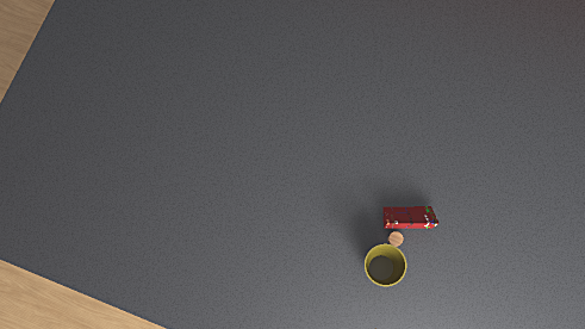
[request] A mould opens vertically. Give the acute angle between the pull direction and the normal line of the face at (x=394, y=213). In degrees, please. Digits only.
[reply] 58
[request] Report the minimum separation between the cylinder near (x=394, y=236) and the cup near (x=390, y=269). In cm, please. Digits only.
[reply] 2
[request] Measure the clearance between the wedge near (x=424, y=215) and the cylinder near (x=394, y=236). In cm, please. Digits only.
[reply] 1
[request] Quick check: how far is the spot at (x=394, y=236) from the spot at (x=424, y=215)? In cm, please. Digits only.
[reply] 8
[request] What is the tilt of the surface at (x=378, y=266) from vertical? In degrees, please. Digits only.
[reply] 89
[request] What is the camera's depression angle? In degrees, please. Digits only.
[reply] 75
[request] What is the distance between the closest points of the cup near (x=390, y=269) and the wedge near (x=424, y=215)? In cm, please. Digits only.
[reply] 4
